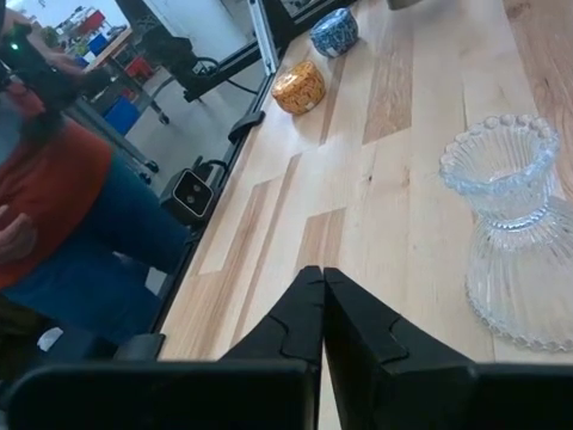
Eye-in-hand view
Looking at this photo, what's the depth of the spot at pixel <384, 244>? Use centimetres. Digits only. 26.4
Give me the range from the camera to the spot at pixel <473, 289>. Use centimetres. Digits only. 20.4
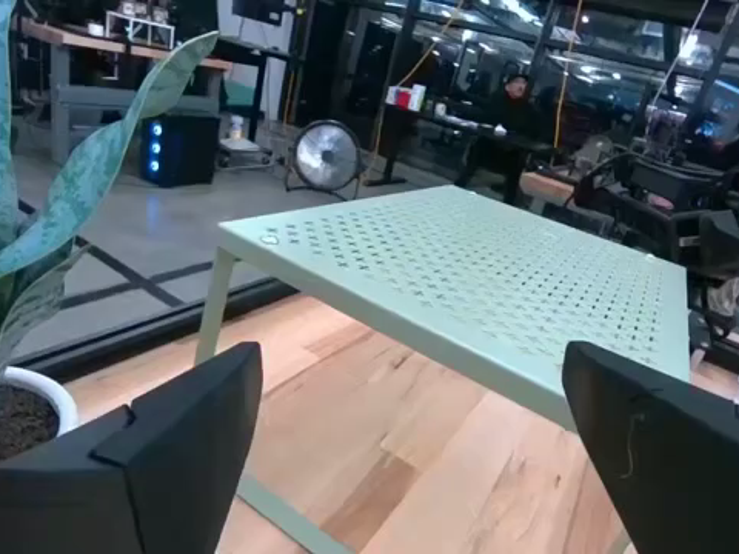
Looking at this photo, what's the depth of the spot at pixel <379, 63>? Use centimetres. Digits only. 459.4
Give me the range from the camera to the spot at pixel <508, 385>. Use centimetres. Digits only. 19.2
